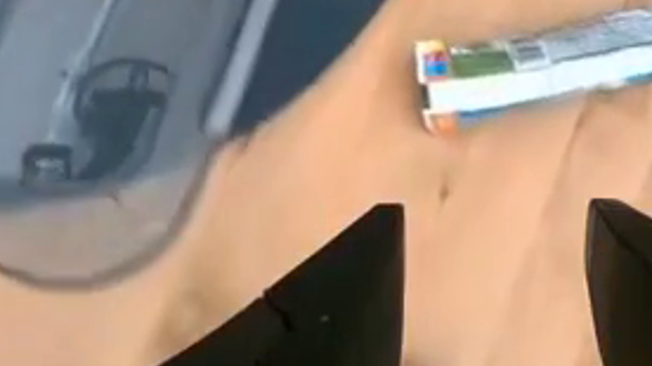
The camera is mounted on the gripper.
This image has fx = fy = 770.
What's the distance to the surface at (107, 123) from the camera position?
0.302 metres.
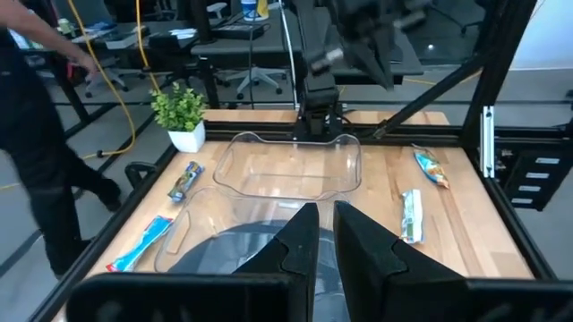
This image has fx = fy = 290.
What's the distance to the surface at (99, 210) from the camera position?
1.898 metres.
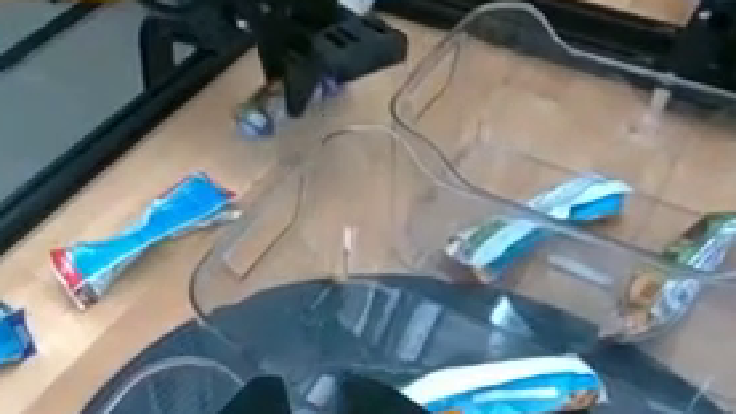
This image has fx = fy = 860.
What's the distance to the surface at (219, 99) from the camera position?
0.684 metres.
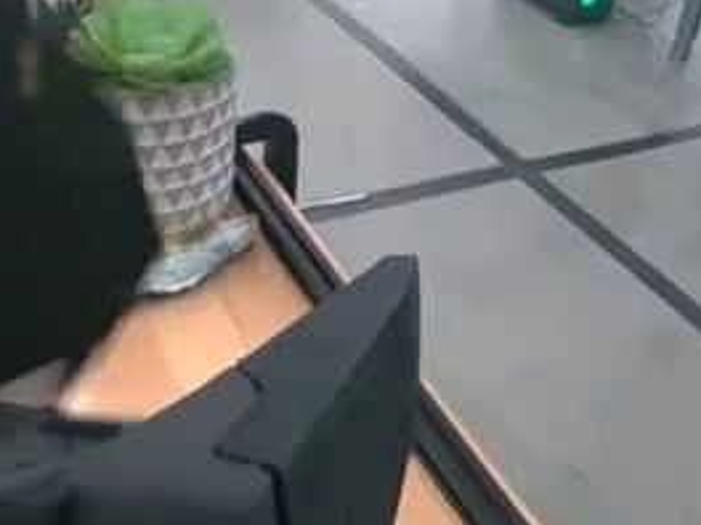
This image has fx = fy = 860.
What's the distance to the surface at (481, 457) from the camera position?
0.489 metres.
